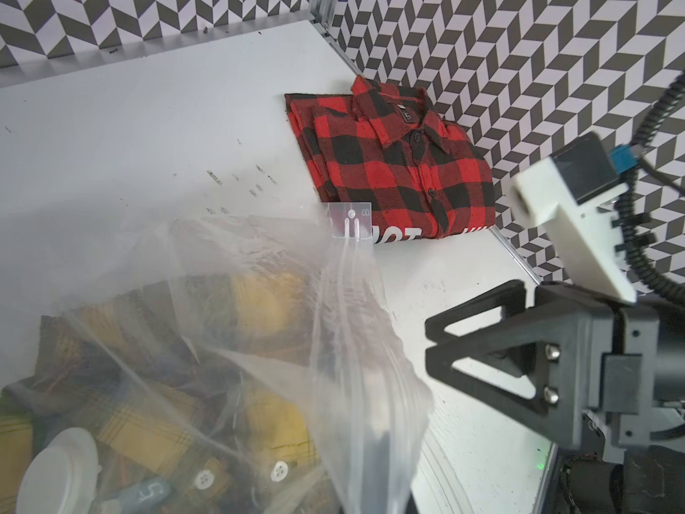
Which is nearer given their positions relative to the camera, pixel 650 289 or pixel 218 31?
pixel 650 289

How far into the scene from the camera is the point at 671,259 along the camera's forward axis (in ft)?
1.36

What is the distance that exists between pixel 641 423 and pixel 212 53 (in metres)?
0.53

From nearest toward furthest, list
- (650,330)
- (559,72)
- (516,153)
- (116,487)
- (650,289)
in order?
(650,330) < (650,289) < (116,487) < (559,72) < (516,153)

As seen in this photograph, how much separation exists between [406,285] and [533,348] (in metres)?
0.22

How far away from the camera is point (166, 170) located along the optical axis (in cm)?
31.6

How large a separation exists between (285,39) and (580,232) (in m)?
0.48

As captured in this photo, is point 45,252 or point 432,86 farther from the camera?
point 432,86

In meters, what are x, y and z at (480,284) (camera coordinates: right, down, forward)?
(0.216, 0.041, 0.438)

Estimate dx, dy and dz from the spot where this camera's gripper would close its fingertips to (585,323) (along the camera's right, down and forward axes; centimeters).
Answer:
(11.0, -2.5, 3.6)

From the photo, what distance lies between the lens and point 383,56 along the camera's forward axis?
51.7 cm

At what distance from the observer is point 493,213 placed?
0.45 m

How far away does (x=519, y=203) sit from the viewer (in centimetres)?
16.6

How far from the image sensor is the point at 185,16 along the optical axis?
1.236 ft

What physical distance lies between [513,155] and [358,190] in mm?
295

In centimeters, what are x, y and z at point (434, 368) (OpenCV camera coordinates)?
(5.5, 6.2, 16.7)

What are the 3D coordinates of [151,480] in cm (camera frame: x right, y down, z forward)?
(-13.1, 14.4, 19.7)

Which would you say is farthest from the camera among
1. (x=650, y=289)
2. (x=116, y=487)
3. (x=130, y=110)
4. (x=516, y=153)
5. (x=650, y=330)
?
(x=516, y=153)

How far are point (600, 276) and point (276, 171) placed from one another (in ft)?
1.06

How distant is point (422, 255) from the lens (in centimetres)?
40.7

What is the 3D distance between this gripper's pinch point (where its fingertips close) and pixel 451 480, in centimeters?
30.7

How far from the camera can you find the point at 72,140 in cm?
29.3

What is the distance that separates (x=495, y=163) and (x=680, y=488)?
44.0 cm

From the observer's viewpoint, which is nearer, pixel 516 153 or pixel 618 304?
pixel 618 304

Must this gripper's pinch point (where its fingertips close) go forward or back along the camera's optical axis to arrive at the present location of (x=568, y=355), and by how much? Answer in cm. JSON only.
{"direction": "forward", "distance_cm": 3.9}

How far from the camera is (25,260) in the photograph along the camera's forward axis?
24.3 cm

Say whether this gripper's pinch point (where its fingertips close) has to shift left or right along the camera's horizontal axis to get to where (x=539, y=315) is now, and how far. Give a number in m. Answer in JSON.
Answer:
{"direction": "right", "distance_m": 0.098}
